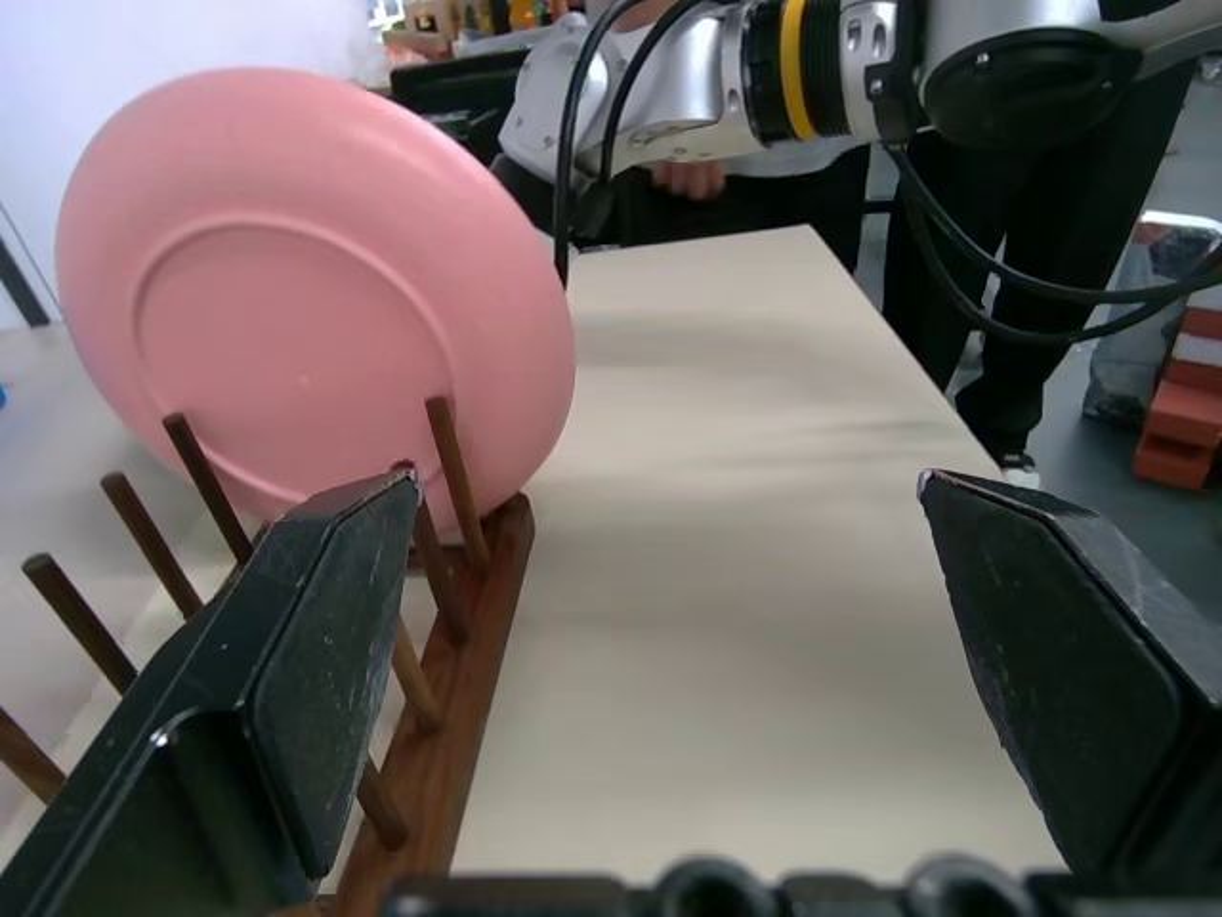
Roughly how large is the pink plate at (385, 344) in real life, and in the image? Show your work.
Actual span ≈ 18.9 cm
Endpoints: (77, 168), (554, 441)
Span in pixels = √((554 - 77)² + (441 - 168)²) = 550 px
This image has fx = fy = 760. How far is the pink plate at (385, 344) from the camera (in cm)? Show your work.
Distance = focal length × actual span / span in pixels = 760 × 18.9 / 550 = 26.1 cm
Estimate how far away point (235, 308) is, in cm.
26.4
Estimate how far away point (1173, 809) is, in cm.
6.1
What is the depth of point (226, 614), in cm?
6.6
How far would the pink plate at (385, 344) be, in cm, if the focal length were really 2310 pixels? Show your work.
Distance = focal length × actual span / span in pixels = 2310 × 18.9 / 550 = 79.4 cm
